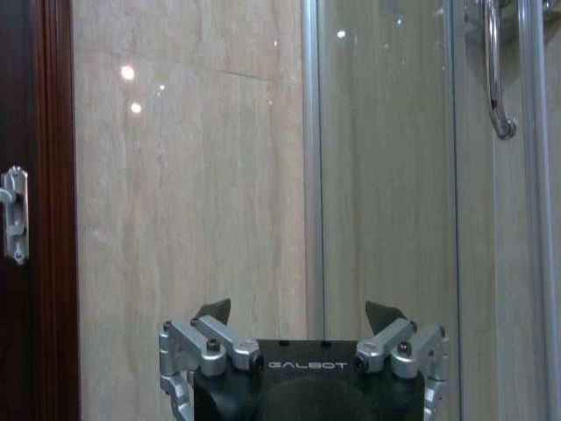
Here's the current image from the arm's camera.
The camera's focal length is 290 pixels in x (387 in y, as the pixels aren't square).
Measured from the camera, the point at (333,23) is sixty-nine centimetres away.
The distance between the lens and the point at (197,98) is fifty-eight centimetres.
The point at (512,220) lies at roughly thirty-eight centimetres from the camera.
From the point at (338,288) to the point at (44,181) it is sixty-one centimetres.
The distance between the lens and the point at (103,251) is fifty-two centimetres.
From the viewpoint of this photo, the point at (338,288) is sixty-eight centimetres away.
